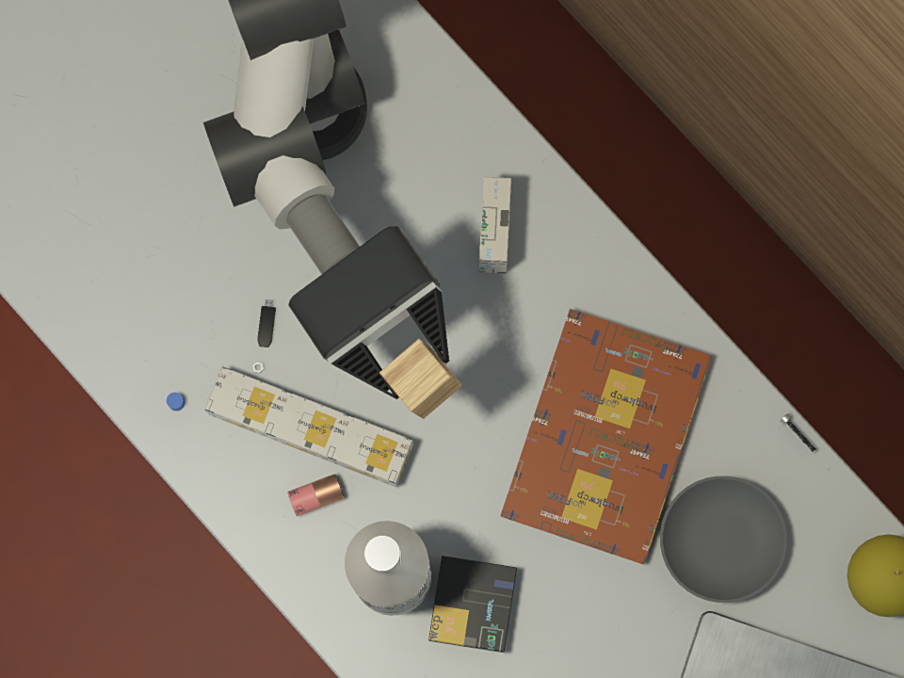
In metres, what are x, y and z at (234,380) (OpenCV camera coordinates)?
(-0.211, 0.041, 2.448)

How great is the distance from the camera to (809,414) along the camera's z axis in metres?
3.140

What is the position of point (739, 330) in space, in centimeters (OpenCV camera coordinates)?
(36.0, -1.1, 315.7)

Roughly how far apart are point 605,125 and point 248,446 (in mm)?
905

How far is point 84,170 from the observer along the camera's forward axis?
8.279ft

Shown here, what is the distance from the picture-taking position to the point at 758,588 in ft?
7.979

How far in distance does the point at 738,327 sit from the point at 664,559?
0.773 meters

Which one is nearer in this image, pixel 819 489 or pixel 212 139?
pixel 212 139

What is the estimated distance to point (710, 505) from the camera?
246.1 centimetres

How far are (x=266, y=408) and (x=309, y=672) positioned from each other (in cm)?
73.4

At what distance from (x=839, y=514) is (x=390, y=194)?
544mm

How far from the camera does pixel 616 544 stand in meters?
2.442

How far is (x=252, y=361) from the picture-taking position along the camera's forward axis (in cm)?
249.2

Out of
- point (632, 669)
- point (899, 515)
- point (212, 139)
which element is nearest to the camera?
point (212, 139)

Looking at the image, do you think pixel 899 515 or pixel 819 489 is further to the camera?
pixel 899 515

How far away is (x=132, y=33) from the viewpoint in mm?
2546

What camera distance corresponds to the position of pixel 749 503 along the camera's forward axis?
245.7 cm
